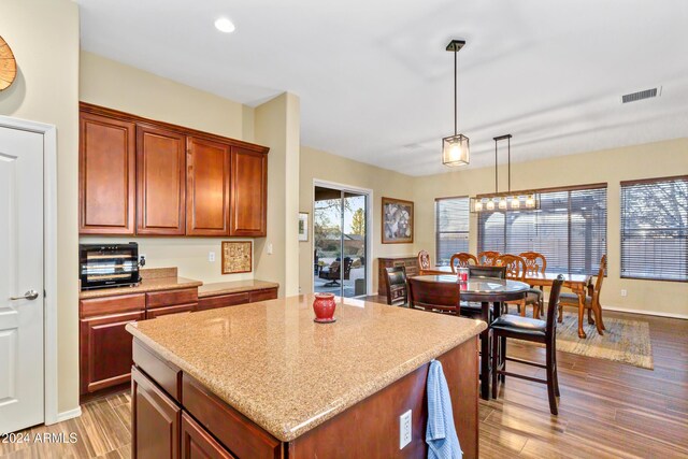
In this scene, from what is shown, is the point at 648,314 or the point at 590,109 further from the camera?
the point at 648,314

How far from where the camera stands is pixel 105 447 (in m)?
2.15

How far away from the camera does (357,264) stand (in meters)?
6.87

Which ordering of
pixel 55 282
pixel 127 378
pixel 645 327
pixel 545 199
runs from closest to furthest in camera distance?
1. pixel 55 282
2. pixel 127 378
3. pixel 645 327
4. pixel 545 199

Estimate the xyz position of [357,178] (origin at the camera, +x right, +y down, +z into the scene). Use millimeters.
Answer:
(273, -1027, 6801)

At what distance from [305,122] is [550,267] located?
5.35 meters

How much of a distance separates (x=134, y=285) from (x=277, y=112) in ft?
7.55

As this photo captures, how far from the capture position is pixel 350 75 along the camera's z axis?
3.34 m

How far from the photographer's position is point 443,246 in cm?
795

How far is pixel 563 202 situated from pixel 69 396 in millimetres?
7497

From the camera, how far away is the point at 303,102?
3998mm

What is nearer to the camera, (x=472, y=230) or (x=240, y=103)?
(x=240, y=103)

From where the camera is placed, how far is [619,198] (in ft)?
18.9

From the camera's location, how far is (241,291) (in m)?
3.46

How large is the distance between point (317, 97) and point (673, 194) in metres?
5.83

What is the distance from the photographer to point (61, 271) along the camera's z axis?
94.1 inches

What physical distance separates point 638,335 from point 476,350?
4.20 metres

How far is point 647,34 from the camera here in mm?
2635

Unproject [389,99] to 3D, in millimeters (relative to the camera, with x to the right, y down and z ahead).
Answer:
(530, -1509, 3881)

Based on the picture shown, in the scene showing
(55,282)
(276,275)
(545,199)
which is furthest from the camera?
(545,199)

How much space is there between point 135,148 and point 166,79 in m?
0.92

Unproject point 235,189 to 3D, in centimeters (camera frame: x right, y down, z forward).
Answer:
(-120, -44, 372)

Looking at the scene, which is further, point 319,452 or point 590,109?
point 590,109
